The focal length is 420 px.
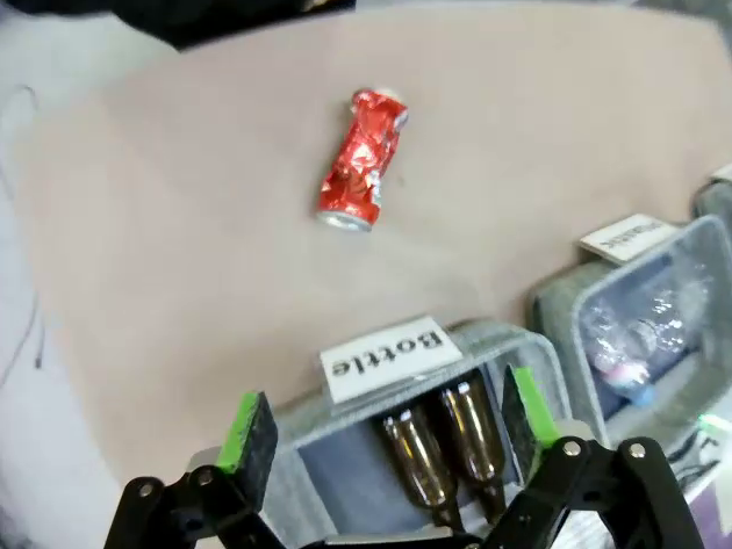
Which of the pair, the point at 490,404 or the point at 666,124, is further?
the point at 666,124

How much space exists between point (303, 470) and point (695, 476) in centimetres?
92.3

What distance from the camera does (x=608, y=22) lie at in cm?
46.7

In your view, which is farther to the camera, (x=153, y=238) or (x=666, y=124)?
(x=666, y=124)

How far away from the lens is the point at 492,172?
0.419m

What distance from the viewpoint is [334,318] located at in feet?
1.263

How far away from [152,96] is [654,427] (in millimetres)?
667

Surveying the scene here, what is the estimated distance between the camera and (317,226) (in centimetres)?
38.1

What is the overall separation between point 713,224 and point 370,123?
434mm

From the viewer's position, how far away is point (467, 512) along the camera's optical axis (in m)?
0.410

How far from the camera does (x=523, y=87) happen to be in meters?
0.429

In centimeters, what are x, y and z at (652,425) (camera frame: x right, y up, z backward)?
(35.4, -18.6, -41.2)

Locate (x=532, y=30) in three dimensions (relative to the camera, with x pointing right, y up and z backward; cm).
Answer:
(20.7, 30.4, -43.4)

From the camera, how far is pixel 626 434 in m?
0.423

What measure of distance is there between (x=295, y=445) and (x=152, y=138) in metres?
0.300

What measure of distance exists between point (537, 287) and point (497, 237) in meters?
0.073

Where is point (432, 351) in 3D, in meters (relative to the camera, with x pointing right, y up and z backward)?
(0.056, -0.064, -0.347)

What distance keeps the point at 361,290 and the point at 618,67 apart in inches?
18.83

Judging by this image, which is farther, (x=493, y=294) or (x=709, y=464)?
(x=709, y=464)

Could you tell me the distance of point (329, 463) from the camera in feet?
1.251

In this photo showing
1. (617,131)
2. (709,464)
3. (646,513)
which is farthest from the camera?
(709,464)

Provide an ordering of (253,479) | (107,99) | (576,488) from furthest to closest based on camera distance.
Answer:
(107,99), (253,479), (576,488)

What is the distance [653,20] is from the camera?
1.626 feet
